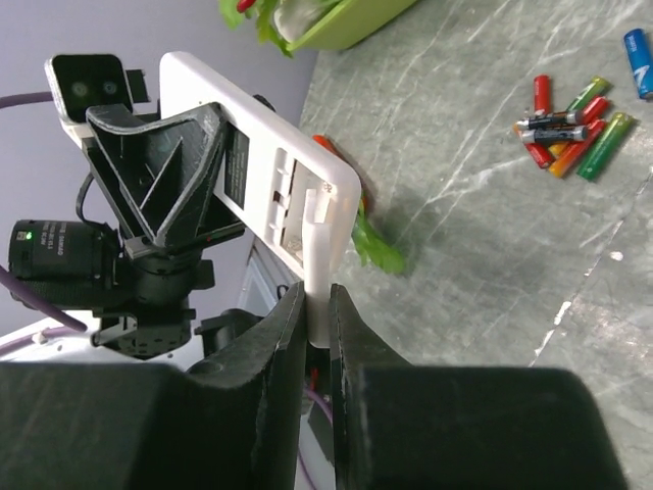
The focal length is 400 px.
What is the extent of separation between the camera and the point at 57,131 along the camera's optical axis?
552 millimetres

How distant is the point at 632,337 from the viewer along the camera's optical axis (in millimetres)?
236

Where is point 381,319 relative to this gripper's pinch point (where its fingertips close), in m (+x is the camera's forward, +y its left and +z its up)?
(0.291, -0.057, -0.065)

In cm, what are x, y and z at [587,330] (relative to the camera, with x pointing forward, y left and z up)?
(25.8, -16.4, -5.7)

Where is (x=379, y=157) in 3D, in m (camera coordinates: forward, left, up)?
(0.465, -0.052, 0.098)

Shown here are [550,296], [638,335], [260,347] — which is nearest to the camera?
[260,347]

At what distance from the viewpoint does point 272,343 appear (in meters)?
0.09

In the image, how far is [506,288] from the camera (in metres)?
0.31

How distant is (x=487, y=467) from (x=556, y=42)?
13.54 inches

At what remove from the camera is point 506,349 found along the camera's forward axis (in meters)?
0.31

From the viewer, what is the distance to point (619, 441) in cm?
23.7

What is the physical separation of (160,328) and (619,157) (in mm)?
348

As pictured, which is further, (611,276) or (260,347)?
(611,276)

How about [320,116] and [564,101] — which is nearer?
[564,101]

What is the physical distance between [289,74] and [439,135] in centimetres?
35.9

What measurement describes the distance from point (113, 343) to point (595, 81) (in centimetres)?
40.4

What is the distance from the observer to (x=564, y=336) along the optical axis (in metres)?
0.27

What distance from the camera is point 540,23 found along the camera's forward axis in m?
0.30

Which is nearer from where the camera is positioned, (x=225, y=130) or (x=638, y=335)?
(x=225, y=130)

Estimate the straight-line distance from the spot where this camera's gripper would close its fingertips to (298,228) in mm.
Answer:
37

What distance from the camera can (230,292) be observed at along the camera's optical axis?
2.670ft

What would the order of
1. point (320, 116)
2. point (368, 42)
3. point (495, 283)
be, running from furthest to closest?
point (320, 116) → point (368, 42) → point (495, 283)

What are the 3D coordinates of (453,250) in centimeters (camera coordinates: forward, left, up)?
(36.0, -10.7, -0.7)

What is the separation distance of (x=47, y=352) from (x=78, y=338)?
3.2cm

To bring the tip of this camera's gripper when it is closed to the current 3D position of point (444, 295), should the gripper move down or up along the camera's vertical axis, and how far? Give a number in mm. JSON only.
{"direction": "down", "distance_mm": 29}

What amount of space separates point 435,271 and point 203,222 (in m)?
0.23

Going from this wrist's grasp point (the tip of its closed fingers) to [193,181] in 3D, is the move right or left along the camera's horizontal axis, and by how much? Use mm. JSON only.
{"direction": "left", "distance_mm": 60}
